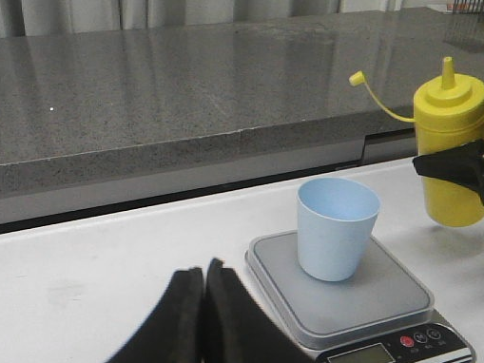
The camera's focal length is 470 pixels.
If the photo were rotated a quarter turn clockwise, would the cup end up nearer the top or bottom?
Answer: bottom
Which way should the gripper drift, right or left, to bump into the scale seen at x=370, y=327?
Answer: right
